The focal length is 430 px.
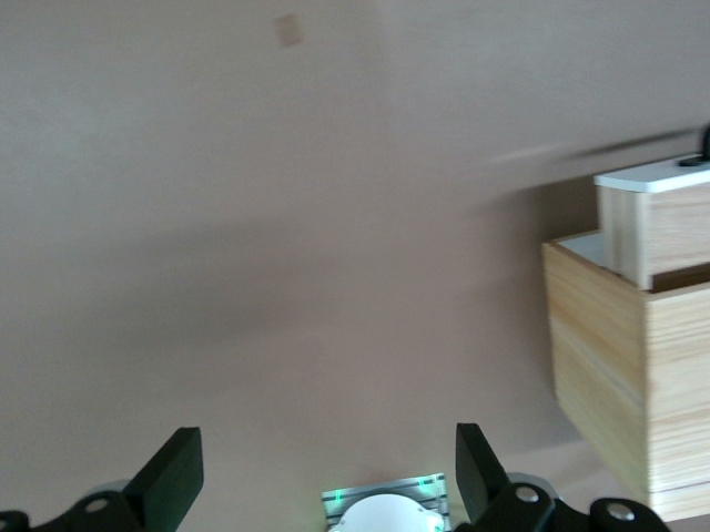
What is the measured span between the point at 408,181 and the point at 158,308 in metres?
0.363

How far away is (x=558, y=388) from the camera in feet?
2.002

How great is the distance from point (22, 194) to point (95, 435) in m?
0.351

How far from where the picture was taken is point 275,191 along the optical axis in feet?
1.704

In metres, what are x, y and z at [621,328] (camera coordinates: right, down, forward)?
(0.254, 0.056, 0.412)

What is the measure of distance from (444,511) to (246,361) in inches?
16.19

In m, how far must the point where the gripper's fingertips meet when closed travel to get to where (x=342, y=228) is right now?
0.390

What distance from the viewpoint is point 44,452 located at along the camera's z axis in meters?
0.628

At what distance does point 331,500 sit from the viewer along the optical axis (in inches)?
26.77

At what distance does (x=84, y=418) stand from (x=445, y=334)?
52.8 centimetres

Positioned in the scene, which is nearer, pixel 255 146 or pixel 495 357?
pixel 255 146

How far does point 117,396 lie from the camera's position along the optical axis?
1.979ft

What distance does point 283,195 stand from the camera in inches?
20.52

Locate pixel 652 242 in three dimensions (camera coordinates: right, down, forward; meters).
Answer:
(0.294, -0.029, 0.425)

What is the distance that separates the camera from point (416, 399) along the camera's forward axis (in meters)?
0.624

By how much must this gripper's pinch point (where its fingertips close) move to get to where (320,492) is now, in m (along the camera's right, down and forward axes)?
(-0.050, 0.288, 0.510)

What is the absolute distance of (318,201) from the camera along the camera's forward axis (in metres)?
0.525

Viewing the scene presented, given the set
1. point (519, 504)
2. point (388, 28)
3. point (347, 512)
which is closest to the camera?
point (519, 504)

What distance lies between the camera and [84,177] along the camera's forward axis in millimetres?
506

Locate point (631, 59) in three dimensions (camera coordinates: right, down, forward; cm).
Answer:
(31.1, -24.1, 48.5)

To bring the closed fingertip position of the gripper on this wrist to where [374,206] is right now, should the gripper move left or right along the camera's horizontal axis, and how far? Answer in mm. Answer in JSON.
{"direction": "right", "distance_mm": 30}

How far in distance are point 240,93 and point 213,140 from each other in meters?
0.061

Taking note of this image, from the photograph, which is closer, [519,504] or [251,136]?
[519,504]

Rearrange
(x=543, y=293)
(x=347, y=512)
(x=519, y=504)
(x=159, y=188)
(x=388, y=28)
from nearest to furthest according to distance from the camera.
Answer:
1. (x=519, y=504)
2. (x=388, y=28)
3. (x=159, y=188)
4. (x=543, y=293)
5. (x=347, y=512)

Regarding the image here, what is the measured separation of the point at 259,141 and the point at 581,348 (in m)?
0.452

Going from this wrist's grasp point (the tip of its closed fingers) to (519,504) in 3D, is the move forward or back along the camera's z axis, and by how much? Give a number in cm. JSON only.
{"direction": "back", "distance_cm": 6.5}

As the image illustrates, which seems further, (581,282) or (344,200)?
(344,200)
